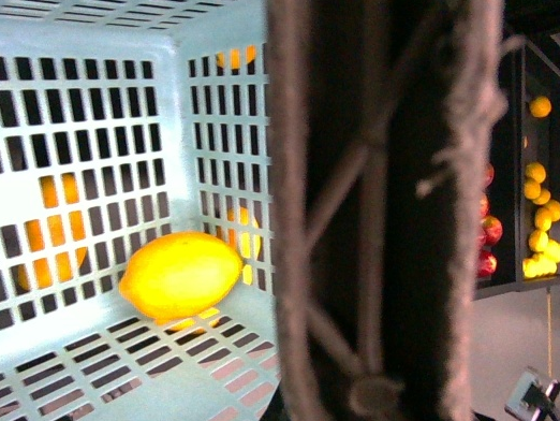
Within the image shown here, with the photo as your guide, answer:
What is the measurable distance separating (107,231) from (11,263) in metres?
0.063

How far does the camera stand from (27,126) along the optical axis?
0.271m

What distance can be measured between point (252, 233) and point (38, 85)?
16.6 cm

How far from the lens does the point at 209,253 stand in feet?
1.047

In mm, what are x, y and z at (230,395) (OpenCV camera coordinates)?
(-30, 113, 259)

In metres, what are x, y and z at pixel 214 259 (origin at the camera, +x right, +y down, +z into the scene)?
(-0.048, 0.036, 0.319)

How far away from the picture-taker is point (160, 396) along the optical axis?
262 millimetres

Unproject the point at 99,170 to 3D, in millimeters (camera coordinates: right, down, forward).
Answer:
(-126, -28, 306)

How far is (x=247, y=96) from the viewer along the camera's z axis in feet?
0.947

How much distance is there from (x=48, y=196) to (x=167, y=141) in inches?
3.66

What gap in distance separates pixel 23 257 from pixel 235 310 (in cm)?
15.0

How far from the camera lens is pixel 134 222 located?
335 mm

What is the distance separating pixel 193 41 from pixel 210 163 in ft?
0.290

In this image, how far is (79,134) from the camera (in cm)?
29.9

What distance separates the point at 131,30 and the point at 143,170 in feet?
0.322

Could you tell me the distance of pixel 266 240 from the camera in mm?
312

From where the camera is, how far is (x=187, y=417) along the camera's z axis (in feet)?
0.805

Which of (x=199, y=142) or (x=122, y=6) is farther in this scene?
(x=199, y=142)

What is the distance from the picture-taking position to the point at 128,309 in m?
0.339
